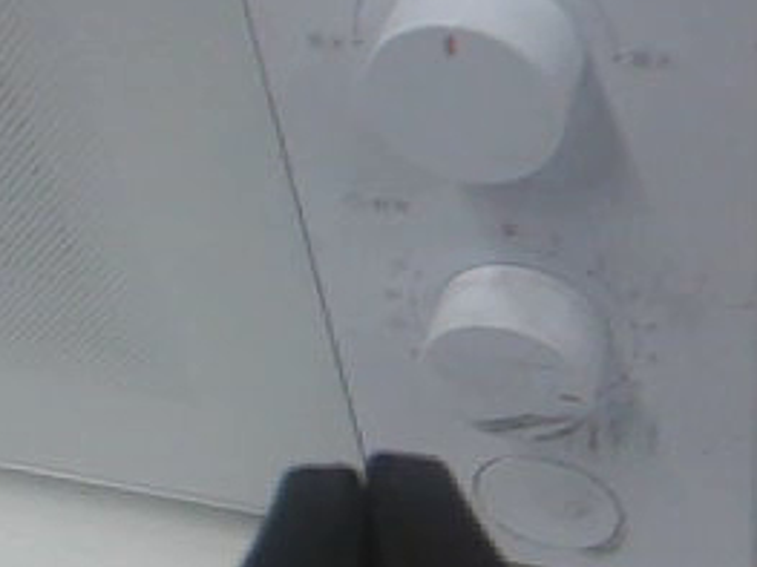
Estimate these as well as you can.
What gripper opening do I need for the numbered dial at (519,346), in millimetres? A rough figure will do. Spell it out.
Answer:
thirty-six millimetres
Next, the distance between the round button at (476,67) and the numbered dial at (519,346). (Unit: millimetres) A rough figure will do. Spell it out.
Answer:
sixty-nine millimetres
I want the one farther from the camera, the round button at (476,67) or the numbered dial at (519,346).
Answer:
the numbered dial
